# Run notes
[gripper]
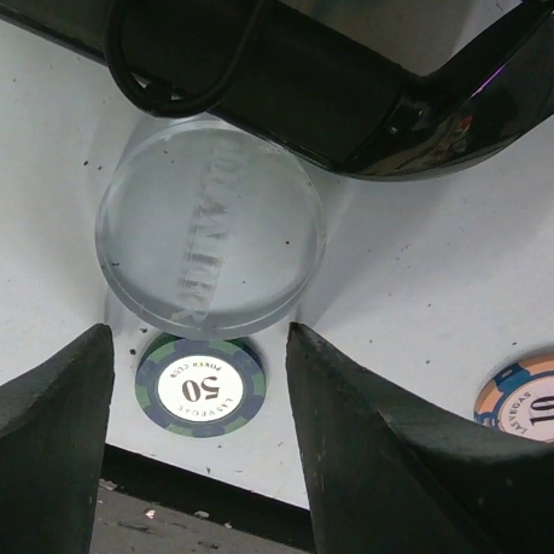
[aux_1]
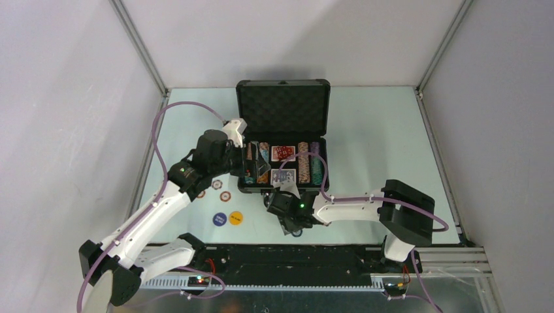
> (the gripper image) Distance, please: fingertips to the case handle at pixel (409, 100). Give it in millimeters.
82mm
